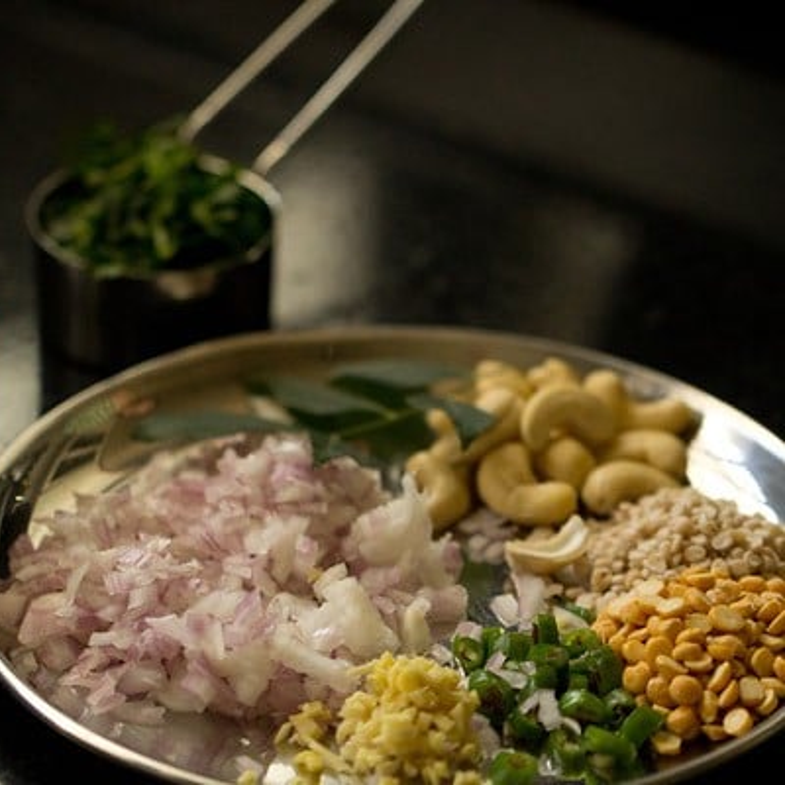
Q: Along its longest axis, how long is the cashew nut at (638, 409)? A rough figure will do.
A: 26 mm
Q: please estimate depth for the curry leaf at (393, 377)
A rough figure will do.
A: 696 mm
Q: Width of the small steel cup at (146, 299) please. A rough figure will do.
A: 57 mm
